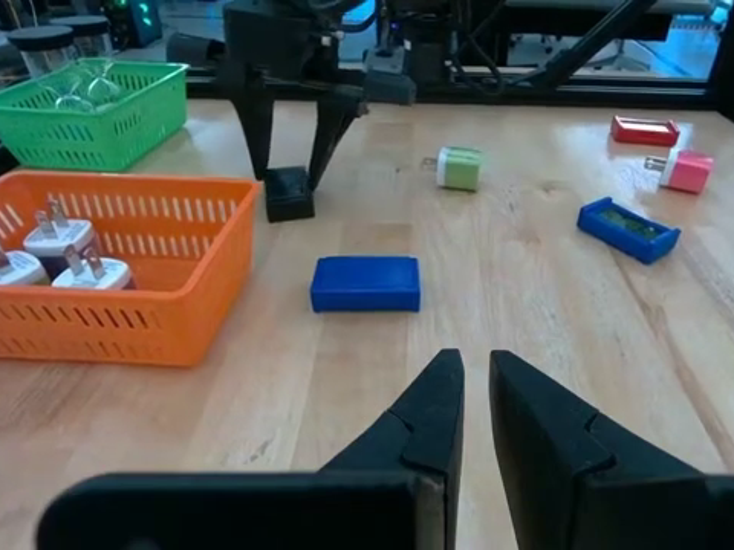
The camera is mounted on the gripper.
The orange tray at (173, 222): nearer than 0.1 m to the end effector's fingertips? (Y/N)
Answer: N.
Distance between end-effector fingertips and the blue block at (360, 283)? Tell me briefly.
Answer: It measures 0.18 m.
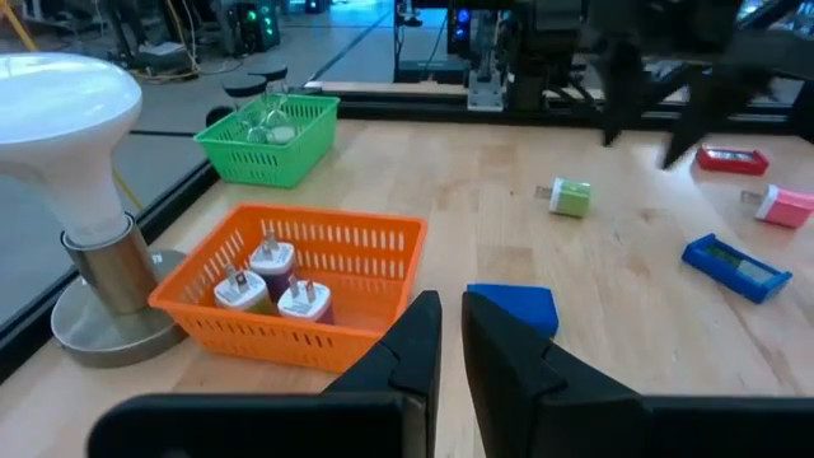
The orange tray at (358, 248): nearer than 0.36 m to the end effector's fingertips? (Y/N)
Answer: Y.
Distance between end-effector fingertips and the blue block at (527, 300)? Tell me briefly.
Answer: It measures 0.19 m.
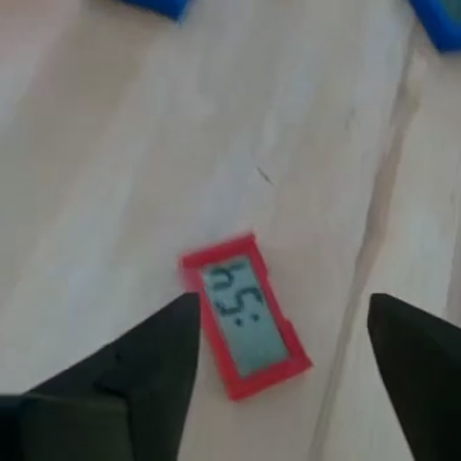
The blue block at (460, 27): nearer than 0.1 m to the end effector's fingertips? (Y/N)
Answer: N.
